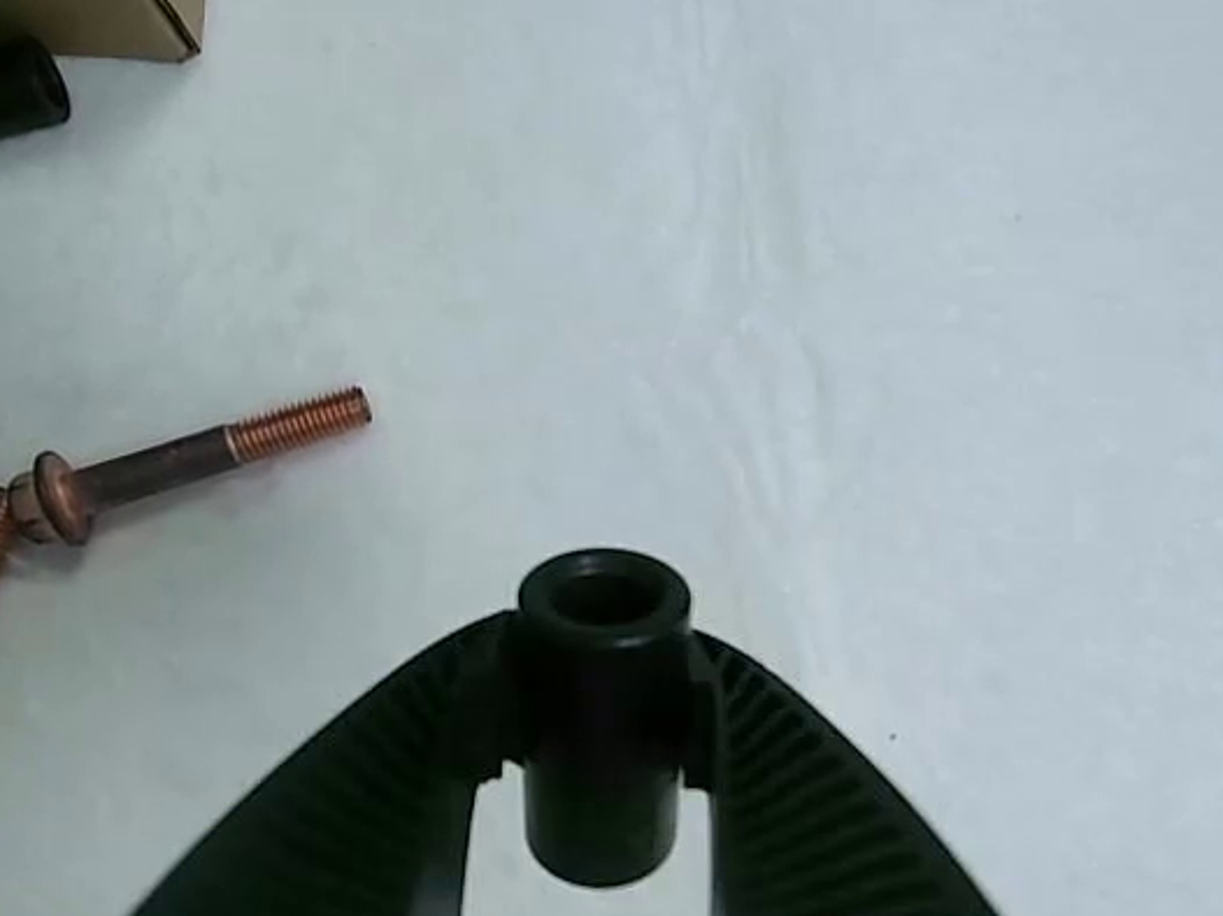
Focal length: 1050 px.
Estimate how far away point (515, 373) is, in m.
0.233
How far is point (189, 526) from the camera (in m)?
0.229
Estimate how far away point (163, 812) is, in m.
0.223
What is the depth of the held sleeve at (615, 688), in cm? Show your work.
Actual size ≈ 4.3 cm
Edge pixels: (612, 549), (621, 883)
Size in pixels = √((621 − 612)² + (883 − 549)²) = 334 px
Distance = focal length × actual size ÷ size in pixels = 1050 × 4.3 ÷ 334 = 13.5 cm
